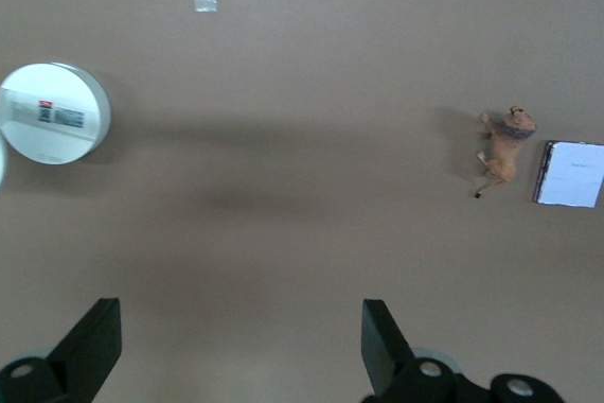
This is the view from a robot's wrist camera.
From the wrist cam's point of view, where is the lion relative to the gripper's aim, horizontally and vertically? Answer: Needs 28.9cm to the right and 5.6cm up to point at the lion.
